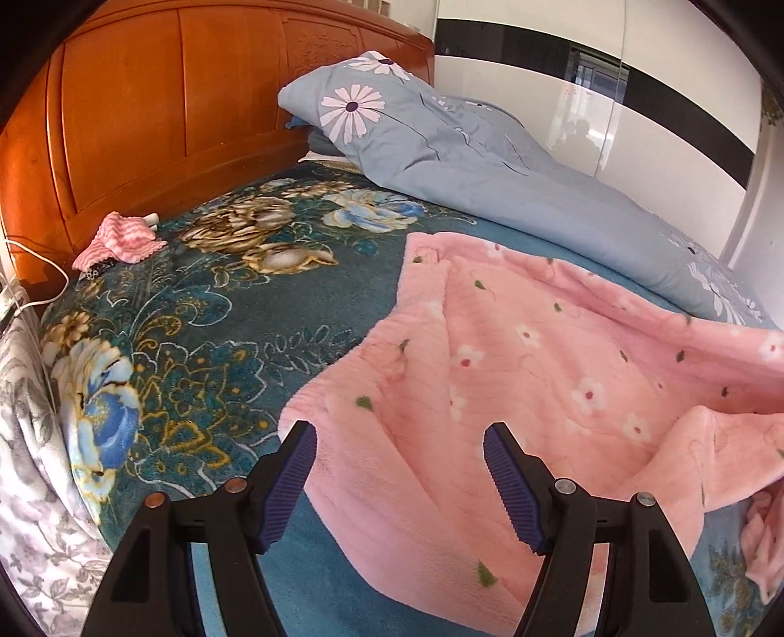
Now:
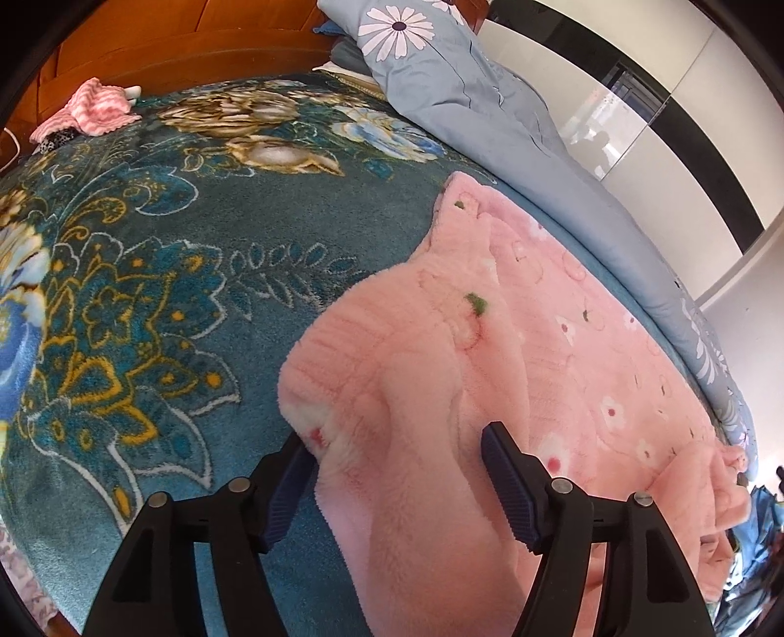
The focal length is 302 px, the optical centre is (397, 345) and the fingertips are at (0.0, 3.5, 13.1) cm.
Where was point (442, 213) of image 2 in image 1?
[402, 275]
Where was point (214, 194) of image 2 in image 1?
[243, 302]
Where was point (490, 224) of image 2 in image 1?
[447, 266]
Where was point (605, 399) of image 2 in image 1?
[581, 385]
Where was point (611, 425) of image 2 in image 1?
[589, 408]
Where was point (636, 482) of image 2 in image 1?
[625, 460]
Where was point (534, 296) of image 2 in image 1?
[492, 315]
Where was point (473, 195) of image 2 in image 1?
[428, 246]
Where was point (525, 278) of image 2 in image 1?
[483, 302]
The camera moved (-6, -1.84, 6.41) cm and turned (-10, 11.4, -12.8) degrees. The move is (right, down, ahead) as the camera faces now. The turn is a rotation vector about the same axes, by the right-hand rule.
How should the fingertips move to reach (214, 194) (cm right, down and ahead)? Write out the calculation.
Match in image 1: (243, 302)
Lens distortion: too large to triangulate
Depth by eye ≈ 18.2 cm
Right of the camera ≈ -14.3 cm
Down from the camera ≈ -11.9 cm
Offset = (right, down, depth) - fingertips = (-14.3, -11.9, 18.2) - (0.0, 3.5, 13.1) = (-14.3, -15.4, 5.1) cm
Would closing now pinch that exact spot? no
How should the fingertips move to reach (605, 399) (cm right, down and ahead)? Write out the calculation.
Match in image 1: (581, 385)
Lens distortion: too large to triangulate
Depth by eye ≈ 21.4 cm
Right of the camera ≈ 18.1 cm
Down from the camera ≈ 4.6 cm
Offset = (right, down, depth) - fingertips = (18.1, 4.6, 21.4) - (0.0, 3.5, 13.1) = (18.1, 1.1, 8.3) cm
Would closing now pinch that exact spot? no
